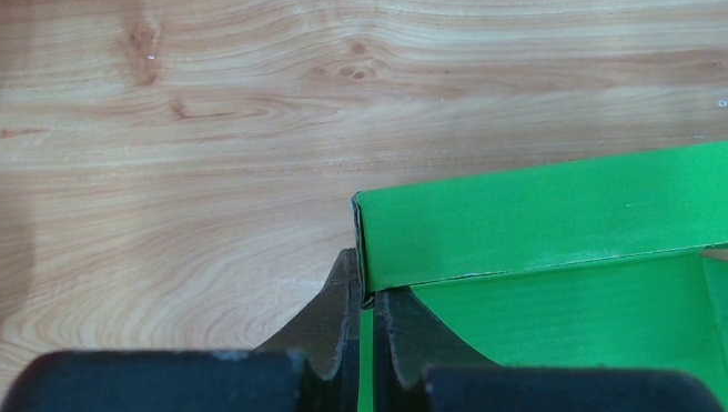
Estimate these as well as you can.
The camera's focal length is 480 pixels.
Which is more close to camera, the spot at pixel (229, 79) or the spot at pixel (345, 304)?
The spot at pixel (345, 304).

Looking at this photo, what's the depth of the thin green card at (559, 211)? Roughly is fine.
11 cm.

Along the optical axis, what's the offset from the spot at pixel (560, 224) to the spot at pixel (58, 307)? Roughly is fine.
9 cm.

I'd like to know the distance between the spot at pixel (457, 200) and the thin green card at (559, 211). Roughly is fine.
2 cm.

Estimate the camera's range to the spot at pixel (249, 121). Roughly is fine.
20 cm.

the spot at pixel (457, 200) further than 6.3 cm from cam
Yep.

